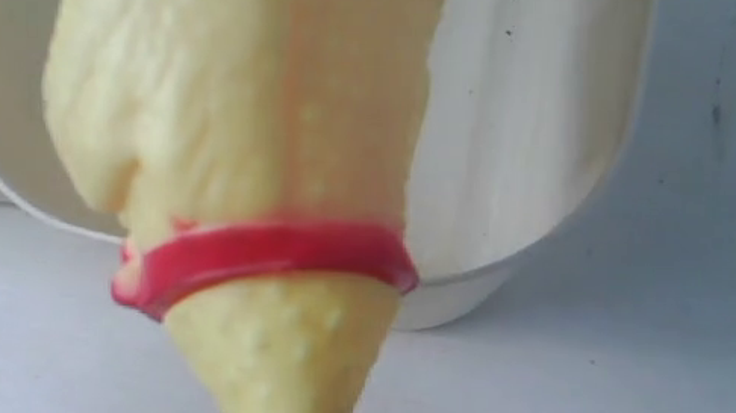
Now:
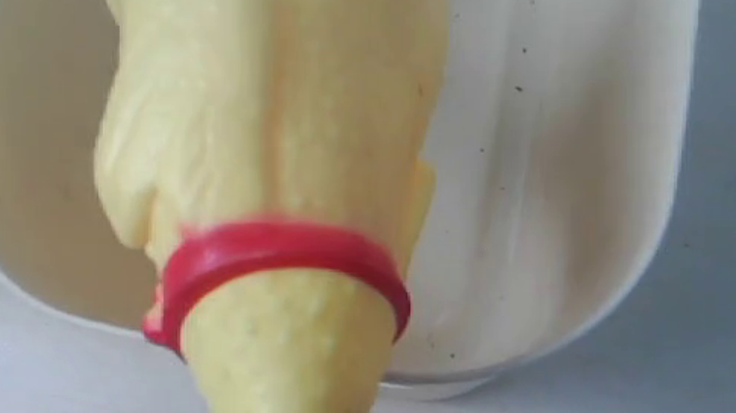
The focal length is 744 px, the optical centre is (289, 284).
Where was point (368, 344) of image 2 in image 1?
moved
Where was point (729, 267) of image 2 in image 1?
[701, 201]
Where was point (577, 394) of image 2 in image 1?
[556, 324]
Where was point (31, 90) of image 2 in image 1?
[29, 26]
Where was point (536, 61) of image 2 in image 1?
[519, 4]
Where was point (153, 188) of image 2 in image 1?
moved
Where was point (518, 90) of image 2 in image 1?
[502, 32]
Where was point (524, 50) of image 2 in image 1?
out of view
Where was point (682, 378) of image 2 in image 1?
[655, 308]
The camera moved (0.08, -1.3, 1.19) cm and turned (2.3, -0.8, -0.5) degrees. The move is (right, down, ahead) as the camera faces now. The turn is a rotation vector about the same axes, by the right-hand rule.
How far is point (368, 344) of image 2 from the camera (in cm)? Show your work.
Same point in image 1: it moved, so can't triangulate
Depth by eye ≈ 10.7 cm
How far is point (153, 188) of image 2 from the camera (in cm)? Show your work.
Same point in image 1: it moved, so can't triangulate
Depth by eye ≈ 11.3 cm
